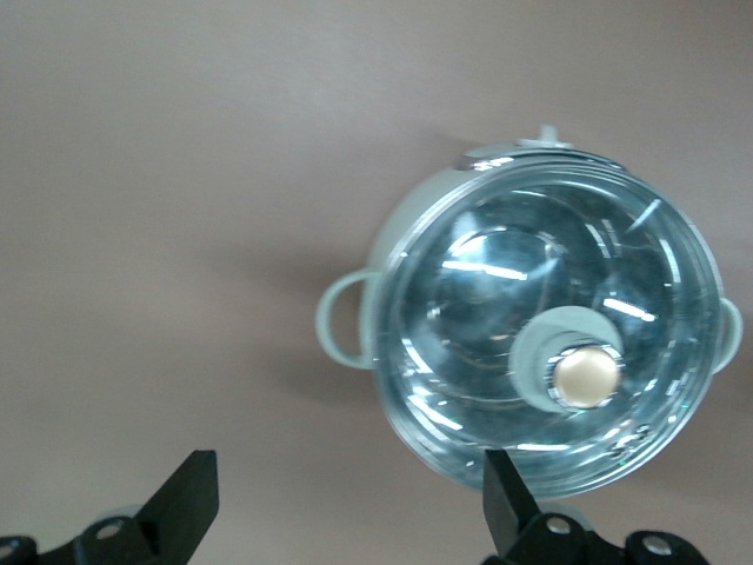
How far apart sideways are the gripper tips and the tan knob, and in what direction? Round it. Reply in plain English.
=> Centering the tool tip on the tan knob calls for a sideways translation of 12 cm to the right.
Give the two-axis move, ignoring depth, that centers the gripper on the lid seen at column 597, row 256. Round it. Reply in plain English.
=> Lining the jaws up with the lid requires a translation of 18 cm to the right and 7 cm up.
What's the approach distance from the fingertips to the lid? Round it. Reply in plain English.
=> The approach depth from the fingertips to the lid is about 20 cm.
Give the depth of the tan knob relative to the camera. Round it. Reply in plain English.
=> In camera coordinates, the tan knob has a depth of 25 cm.
